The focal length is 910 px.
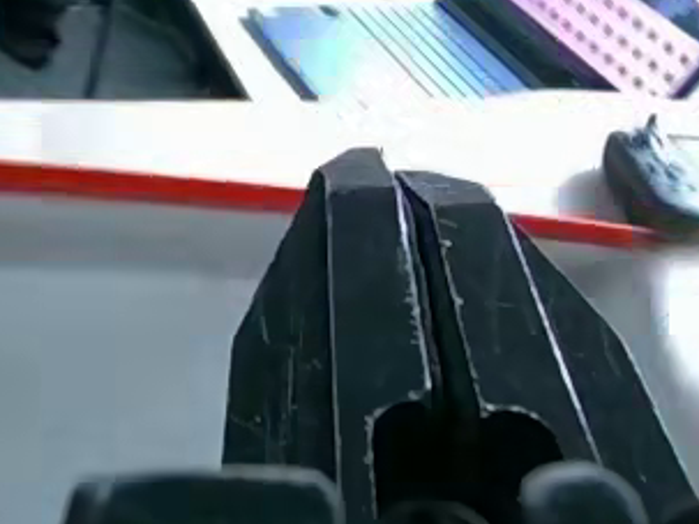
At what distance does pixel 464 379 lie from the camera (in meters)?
0.069

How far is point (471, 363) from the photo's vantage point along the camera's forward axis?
6.9 cm

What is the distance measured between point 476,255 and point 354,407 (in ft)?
0.062

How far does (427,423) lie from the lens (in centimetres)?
6.9

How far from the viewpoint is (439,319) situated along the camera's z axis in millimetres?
74

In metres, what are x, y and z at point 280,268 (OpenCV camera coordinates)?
(-0.006, 0.000, 0.083)

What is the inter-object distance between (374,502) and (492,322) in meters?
0.016

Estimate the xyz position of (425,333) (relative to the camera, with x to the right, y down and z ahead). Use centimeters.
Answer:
(0.6, 0.5, 7.1)

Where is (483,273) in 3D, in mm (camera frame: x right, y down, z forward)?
(11, 1, 77)

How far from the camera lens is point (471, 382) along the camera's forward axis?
0.068m

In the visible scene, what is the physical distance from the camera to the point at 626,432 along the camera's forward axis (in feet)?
0.226

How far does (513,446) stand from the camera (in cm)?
6.9

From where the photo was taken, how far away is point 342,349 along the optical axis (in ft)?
0.226

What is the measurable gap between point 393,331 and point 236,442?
1.5cm

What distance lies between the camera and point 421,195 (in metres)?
0.086
